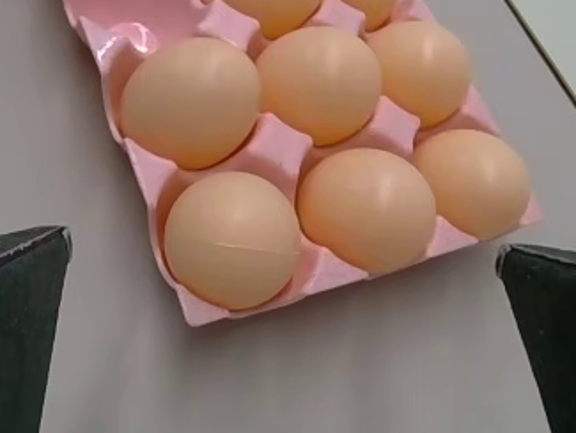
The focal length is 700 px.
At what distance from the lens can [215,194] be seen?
7.48 inches

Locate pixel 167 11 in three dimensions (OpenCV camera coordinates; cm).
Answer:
(-4.3, -7.3, 24.5)

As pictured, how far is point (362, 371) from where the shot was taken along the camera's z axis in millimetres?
216

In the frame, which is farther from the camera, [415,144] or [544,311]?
[415,144]

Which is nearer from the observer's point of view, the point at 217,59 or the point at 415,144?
the point at 217,59

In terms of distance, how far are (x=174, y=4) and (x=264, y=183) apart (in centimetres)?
8.8

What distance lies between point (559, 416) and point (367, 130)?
5.88 inches

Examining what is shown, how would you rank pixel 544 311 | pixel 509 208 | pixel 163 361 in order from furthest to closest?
pixel 509 208 > pixel 163 361 > pixel 544 311

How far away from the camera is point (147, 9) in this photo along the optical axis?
246 mm

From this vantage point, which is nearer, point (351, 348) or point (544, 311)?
point (544, 311)

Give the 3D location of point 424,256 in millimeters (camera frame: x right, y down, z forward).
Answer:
(42, 12, 217)

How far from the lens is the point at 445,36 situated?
0.817 feet

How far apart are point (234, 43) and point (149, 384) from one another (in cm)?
11.1

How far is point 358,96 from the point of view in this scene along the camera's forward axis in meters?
0.22

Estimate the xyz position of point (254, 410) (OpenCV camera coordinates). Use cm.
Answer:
(-0.9, 5.5, 19.7)

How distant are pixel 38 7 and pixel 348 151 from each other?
5.01 inches

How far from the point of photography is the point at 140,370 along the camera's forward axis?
193mm

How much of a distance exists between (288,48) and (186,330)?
9.4 centimetres

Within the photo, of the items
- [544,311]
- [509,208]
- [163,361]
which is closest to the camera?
[544,311]

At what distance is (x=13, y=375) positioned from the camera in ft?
0.25

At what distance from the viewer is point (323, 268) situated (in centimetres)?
20.0

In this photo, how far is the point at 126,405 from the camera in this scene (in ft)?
0.61

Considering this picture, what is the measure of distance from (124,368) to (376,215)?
8.4 centimetres
